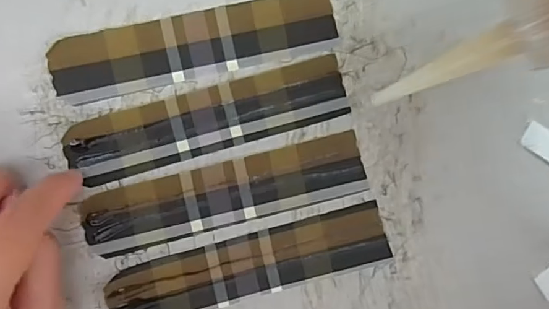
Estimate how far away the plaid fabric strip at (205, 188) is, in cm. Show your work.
Endpoints: (84, 229), (360, 160)
Actual span ≈ 14.2 cm
Span in the image = √((360 - 84)² + (229 - 160)²) = 284 px
Focal length ≈ 490 px
Distance from the camera = focal length · actual span / span in the image = 490 · 14.2 / 284 = 24.5 cm
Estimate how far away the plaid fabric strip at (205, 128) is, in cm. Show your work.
Endpoints: (67, 160), (341, 81)
Actual span ≈ 14.2 cm
Span in the image = √((341 - 67)² + (160 - 81)²) = 285 px
Distance from the camera = focal length · actual span / span in the image = 490 · 14.2 / 285 = 24.4 cm
